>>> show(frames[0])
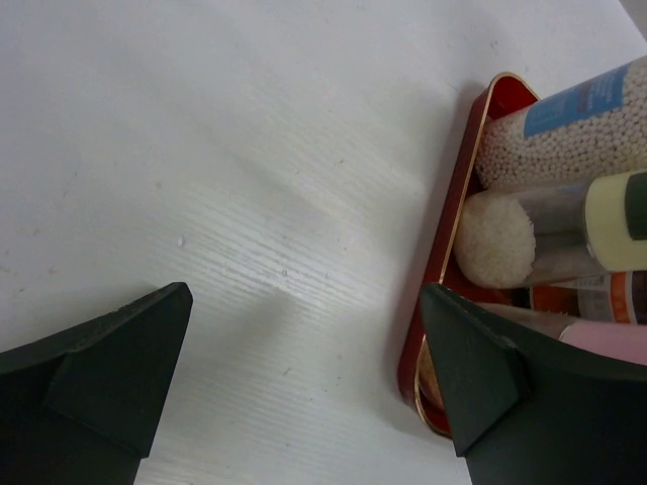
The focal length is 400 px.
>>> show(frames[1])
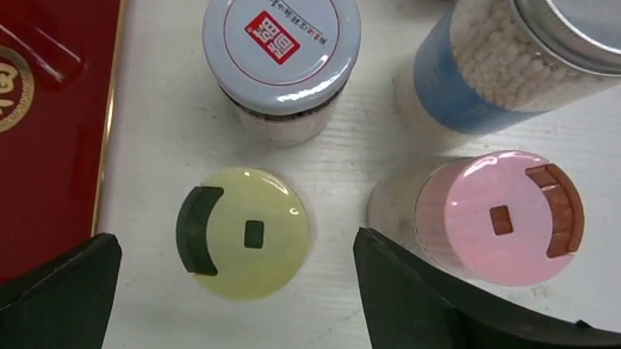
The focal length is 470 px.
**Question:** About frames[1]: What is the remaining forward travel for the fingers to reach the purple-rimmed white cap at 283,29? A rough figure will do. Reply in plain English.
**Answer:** Close to 3 inches.

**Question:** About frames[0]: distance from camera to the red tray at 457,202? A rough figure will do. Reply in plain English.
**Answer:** Approximately 9 inches.

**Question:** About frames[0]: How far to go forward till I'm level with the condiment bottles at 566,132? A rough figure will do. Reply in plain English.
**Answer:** 4 inches along the approach axis.

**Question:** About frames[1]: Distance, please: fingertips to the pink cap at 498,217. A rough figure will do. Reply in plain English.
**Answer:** Roughly 4 inches.

